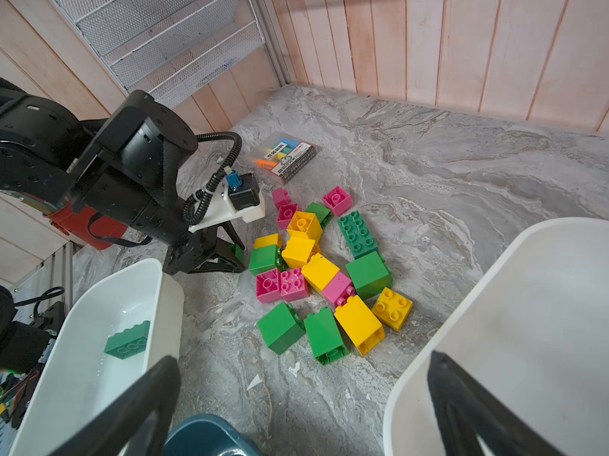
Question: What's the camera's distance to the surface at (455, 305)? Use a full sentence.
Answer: The distance from the camera to the surface at (455, 305) comes out to 263 mm.

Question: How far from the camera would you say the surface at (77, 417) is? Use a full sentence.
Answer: Looking through the camera, the surface at (77, 417) is about 322 mm away.

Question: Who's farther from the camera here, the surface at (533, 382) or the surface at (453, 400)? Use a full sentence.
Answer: Of the surface at (533, 382) and the surface at (453, 400), the one farther from the camera is the surface at (533, 382).

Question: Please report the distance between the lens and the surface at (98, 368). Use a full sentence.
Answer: The surface at (98, 368) appears at a camera distance of 365 mm.

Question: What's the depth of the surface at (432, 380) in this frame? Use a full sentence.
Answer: The surface at (432, 380) is at a depth of 95 mm.

